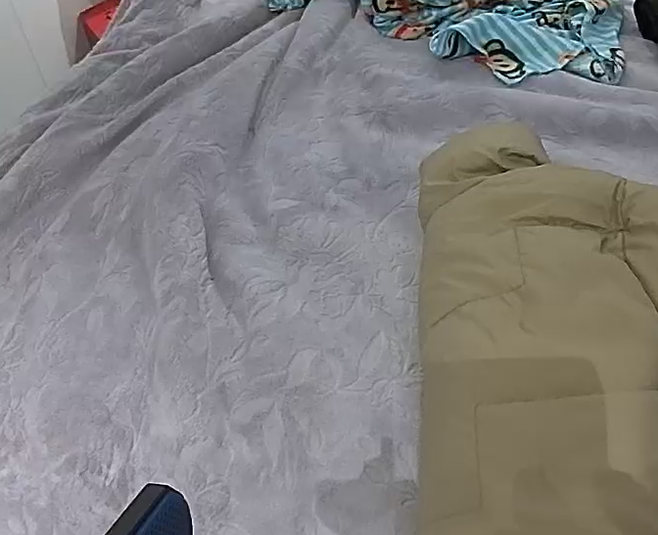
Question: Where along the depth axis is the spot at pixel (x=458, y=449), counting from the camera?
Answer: around 0.296 metres

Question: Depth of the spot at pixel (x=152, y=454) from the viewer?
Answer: around 0.407 metres

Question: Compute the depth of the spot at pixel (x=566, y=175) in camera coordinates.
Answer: around 0.377 metres

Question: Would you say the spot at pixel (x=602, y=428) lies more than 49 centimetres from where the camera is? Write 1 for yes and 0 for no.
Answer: 0

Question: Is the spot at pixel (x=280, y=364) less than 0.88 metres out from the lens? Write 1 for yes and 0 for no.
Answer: 1

